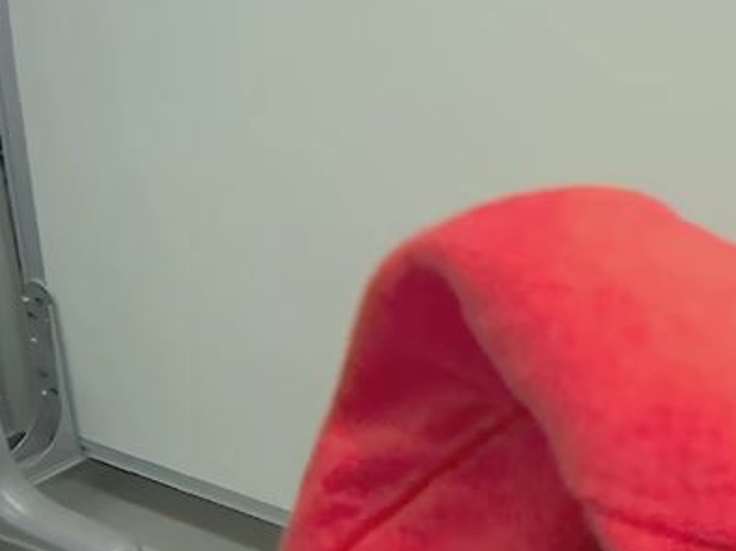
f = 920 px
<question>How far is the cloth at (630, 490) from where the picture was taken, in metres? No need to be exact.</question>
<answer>0.08 m</answer>
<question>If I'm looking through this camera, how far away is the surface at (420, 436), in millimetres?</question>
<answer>118 mm</answer>
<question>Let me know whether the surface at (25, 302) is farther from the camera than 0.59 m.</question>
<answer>Yes</answer>
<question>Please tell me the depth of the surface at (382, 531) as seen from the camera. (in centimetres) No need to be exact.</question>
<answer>12 cm</answer>
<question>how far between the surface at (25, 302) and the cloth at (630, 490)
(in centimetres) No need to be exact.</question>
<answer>94 cm</answer>
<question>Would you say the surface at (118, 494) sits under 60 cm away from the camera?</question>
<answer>No</answer>
